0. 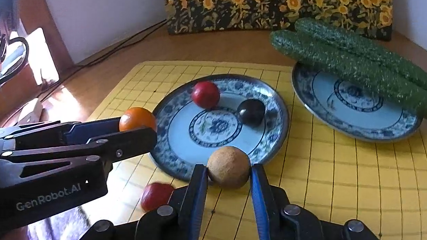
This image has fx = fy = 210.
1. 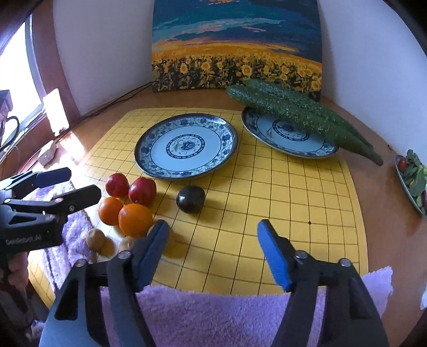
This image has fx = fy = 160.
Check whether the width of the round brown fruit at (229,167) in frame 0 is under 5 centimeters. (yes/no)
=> yes
